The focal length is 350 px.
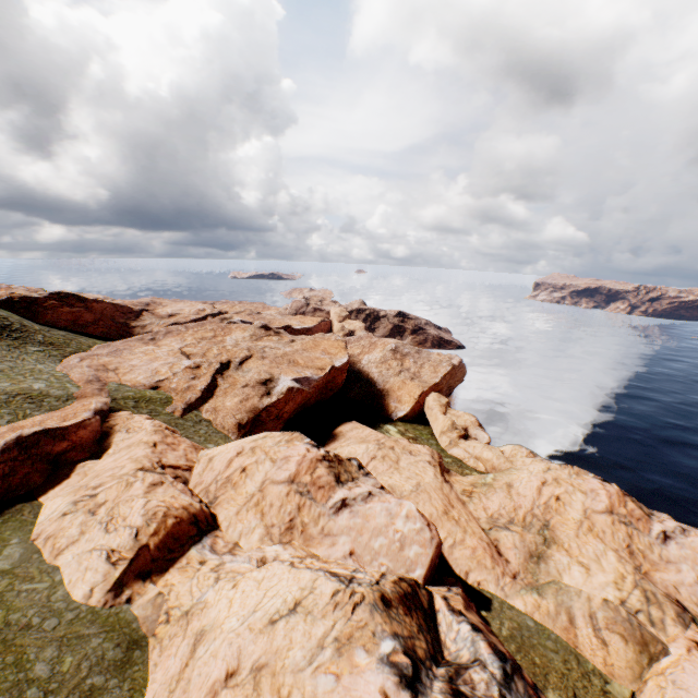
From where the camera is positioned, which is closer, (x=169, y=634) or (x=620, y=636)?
(x=169, y=634)

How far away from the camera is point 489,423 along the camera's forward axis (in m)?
59.4

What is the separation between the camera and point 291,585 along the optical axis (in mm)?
13398

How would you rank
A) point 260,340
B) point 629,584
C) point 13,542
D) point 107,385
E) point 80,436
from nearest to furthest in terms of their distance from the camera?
point 13,542
point 629,584
point 80,436
point 107,385
point 260,340

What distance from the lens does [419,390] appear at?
5803cm

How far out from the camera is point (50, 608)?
48.6ft

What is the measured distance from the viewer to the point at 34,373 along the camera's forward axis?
38688 millimetres

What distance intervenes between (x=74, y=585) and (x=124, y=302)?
6968 centimetres

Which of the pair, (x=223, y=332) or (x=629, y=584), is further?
(x=223, y=332)

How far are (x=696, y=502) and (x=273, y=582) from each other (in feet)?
180

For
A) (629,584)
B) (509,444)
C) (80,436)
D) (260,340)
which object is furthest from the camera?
(260,340)

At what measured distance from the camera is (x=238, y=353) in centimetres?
5038

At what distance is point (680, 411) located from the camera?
6800 cm

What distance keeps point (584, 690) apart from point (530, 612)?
168 inches

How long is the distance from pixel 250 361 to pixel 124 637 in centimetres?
3677

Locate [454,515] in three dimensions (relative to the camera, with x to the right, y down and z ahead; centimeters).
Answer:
(838, 1325, 2780)

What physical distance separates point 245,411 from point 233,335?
103ft

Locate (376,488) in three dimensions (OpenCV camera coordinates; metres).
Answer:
(2.00, 10.00, 25.11)

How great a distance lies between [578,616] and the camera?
20234 mm

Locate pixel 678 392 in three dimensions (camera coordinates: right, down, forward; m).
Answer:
(73.79, 9.64, 78.06)

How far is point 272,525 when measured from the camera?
21500mm

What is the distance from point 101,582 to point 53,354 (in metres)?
42.0

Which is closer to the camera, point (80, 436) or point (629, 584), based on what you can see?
point (629, 584)
